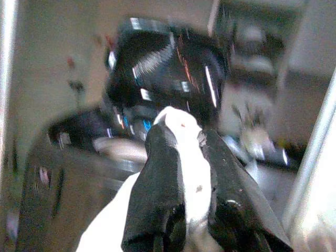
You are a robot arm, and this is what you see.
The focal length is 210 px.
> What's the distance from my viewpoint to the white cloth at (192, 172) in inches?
The range from the camera to the white cloth at (192, 172) is 2.8 in.
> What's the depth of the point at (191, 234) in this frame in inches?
From where the picture was taken, the point at (191, 234) is about 2.4 in away.
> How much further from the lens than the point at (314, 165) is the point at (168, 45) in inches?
Measured from the camera, the point at (168, 45) sits behind the point at (314, 165) by 14.6 in.
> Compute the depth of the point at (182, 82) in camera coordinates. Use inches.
From where the picture was taken, the point at (182, 82) is about 32.5 in away.
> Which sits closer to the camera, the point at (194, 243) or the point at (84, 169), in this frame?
In this photo, of the point at (194, 243) and the point at (84, 169), the one closer to the camera is the point at (194, 243).
